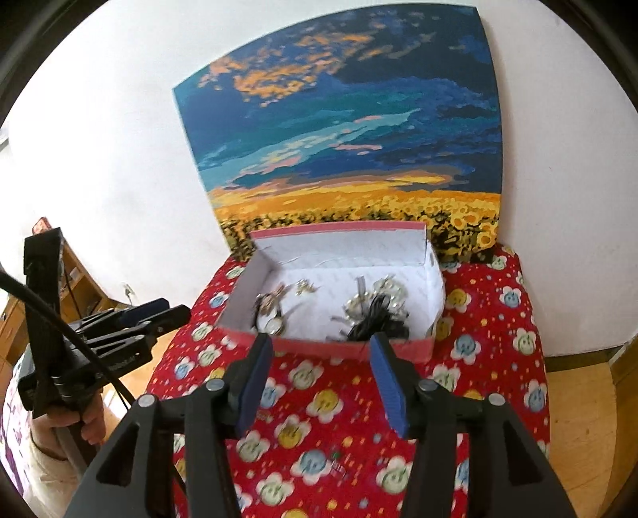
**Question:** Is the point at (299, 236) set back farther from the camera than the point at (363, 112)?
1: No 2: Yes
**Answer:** 2: Yes

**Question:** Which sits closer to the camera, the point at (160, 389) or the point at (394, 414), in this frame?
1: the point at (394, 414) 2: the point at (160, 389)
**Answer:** 1: the point at (394, 414)

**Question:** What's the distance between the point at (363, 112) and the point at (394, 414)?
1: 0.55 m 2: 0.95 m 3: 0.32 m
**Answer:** 3: 0.32 m

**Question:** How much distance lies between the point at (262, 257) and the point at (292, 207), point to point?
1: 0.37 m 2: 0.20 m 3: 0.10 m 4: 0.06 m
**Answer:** 3: 0.10 m

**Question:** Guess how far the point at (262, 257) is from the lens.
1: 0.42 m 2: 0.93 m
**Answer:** 1: 0.42 m

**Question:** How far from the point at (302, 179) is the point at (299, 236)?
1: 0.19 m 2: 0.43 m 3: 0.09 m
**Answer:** 3: 0.09 m

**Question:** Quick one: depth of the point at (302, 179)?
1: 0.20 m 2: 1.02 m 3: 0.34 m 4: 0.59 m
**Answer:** 3: 0.34 m

